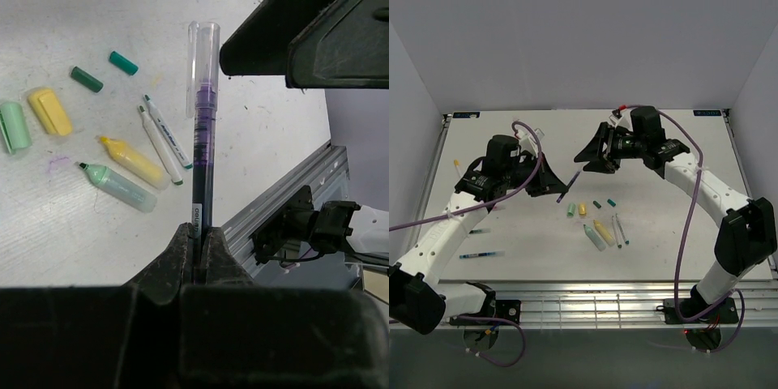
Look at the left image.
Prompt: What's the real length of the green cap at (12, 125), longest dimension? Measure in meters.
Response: Around 0.042 m.

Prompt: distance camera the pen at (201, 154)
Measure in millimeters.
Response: Around 144 mm.

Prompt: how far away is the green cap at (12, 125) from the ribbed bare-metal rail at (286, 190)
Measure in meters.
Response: Around 0.479 m.

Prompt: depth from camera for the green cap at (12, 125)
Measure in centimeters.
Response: Around 27.6 cm.

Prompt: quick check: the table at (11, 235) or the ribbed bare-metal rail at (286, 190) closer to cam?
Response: The table.

